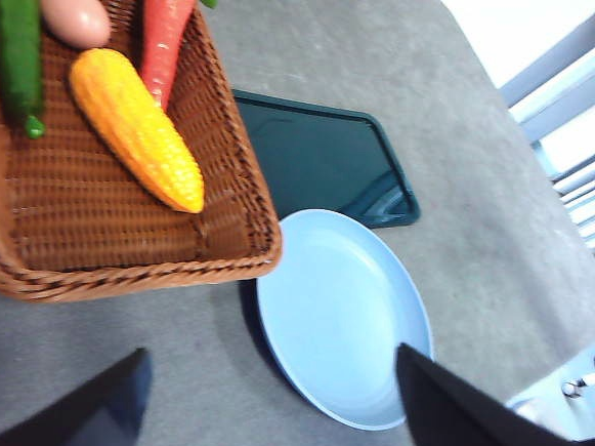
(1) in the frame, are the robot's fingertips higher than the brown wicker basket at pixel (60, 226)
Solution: No
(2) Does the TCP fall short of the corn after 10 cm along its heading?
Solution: Yes
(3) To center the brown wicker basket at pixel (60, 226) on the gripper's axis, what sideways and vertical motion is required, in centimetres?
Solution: 14.2 cm to the left / 2.4 cm down
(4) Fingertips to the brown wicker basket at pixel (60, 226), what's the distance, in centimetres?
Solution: ~23.7 cm
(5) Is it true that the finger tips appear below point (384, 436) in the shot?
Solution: No
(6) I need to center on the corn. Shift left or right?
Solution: Left
